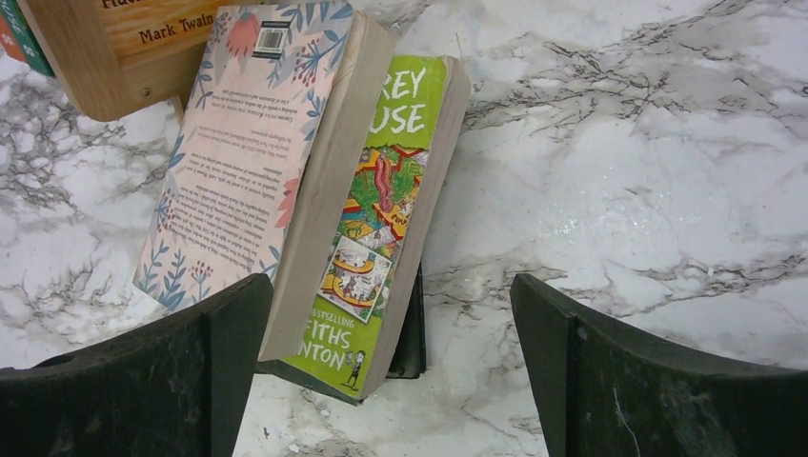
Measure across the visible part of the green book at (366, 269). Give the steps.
Physical size ≈ 21.5 cm
Edge pixels: (315, 389), (457, 61)
Apparent size = √((457 − 315)² + (389 − 61)²) = 357 px
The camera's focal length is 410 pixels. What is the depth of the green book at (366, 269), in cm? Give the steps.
Depth = focal length × physical size ÷ apparent size = 410 × 21.5 ÷ 357 = 24.7 cm
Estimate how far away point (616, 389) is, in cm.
7.6
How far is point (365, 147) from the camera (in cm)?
24.5
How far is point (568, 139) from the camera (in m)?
0.266
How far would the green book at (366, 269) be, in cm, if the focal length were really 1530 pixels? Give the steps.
Depth = focal length × physical size ÷ apparent size = 1530 × 21.5 ÷ 357 = 92.1 cm
